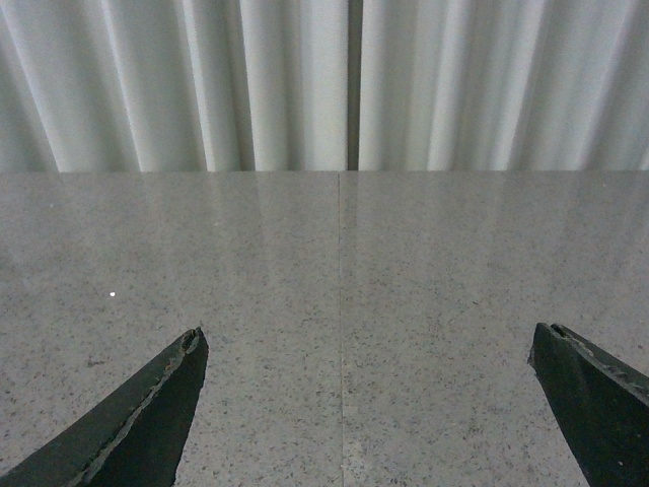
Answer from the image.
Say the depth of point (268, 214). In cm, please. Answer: 54.5
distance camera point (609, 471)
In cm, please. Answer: 7.8
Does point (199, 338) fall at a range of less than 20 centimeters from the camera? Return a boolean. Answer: true
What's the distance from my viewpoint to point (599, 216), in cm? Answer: 53.7
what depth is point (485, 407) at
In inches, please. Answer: 11.0
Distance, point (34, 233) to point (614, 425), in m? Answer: 0.599
